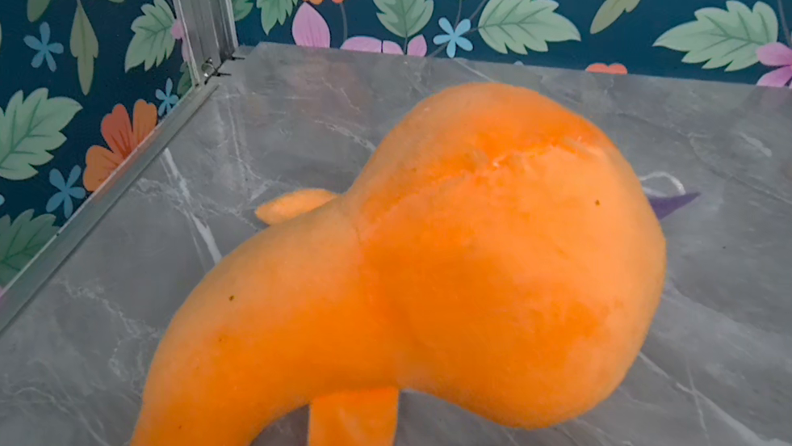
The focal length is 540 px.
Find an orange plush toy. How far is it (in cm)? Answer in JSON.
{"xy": [413, 284], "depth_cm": 17.3}
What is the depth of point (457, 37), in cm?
46.8
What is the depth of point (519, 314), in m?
0.164
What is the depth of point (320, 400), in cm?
18.8
